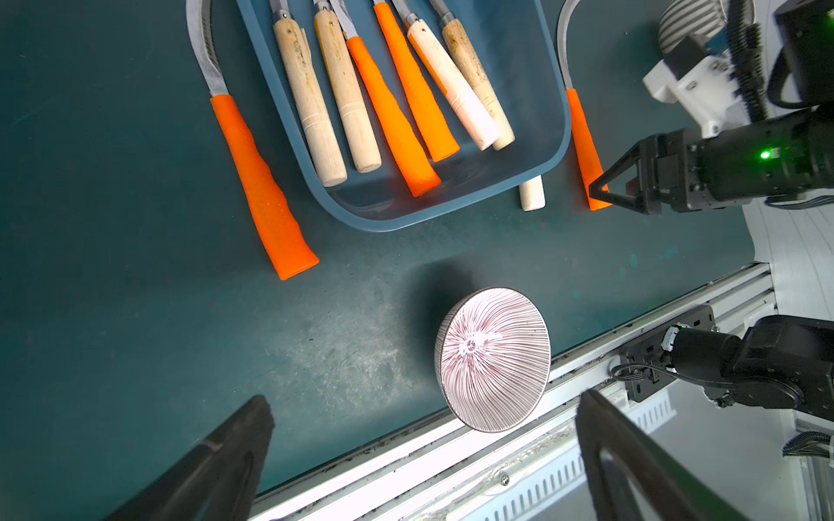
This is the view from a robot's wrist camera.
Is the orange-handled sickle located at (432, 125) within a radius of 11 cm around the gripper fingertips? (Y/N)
N.
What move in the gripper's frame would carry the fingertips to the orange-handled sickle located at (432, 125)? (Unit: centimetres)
1.8 right, then 6.5 up, then 23.5 forward
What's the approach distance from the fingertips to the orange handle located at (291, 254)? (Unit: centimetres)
14.3
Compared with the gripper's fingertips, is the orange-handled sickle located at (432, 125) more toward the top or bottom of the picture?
Top.
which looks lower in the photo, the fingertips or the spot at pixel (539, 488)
The spot at pixel (539, 488).
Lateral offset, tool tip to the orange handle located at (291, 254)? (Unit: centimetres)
9.6 left
